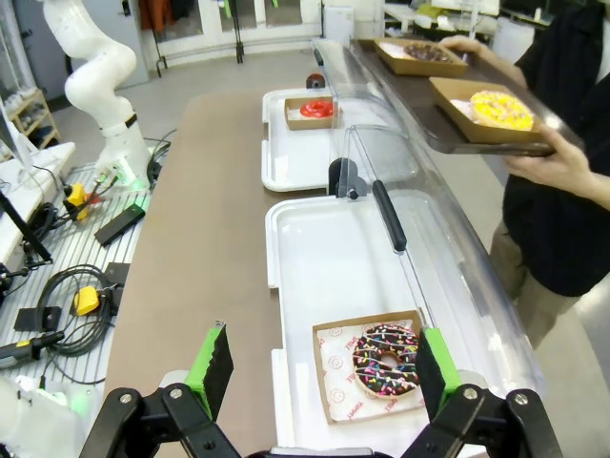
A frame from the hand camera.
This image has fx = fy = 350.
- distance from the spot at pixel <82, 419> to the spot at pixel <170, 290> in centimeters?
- 32.5 cm.
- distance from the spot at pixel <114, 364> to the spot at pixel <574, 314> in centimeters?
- 191.2 cm.
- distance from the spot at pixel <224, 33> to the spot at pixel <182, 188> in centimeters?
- 393.2 cm.
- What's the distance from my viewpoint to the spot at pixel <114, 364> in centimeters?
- 42.9 cm.
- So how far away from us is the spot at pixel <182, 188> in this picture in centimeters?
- 69.9 cm.
